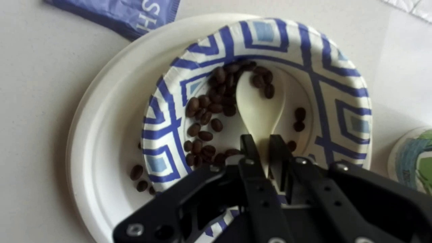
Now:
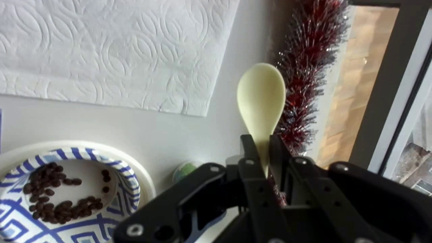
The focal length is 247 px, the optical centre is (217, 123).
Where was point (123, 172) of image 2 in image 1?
[351, 101]
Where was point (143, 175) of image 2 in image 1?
hidden
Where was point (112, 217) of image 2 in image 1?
hidden
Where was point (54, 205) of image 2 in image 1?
[216, 151]
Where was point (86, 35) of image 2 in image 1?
out of view
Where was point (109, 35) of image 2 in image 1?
out of view
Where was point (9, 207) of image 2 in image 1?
[169, 121]
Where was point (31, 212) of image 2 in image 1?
[185, 153]
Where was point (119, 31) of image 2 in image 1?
out of view
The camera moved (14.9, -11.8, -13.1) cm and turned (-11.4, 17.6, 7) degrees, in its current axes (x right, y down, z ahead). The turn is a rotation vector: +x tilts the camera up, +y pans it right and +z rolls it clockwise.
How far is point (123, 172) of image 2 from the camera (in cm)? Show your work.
Same point in image 1: (351, 101)
Lens distortion: small
Without the rotation = (351, 101) rotated by (11.4, -17.6, -7) degrees = (262, 44)
Shift in x = 262 − 123 = 139 px
Pixels from centre = 262 − 217 = 45 px
Depth = (focal length × move right − pixels from centre × move ahead) ÷ shift = (247 × 14.9 − 45 × (-13.1)) ÷ 139 = (3680.3 − (-589.5)) ÷ 139 = 4269.8 ÷ 139 = 30.7 cm
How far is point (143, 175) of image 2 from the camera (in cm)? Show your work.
Same point in image 1: hidden, so can't triangulate
Depth by eye ≈ 36.1 cm
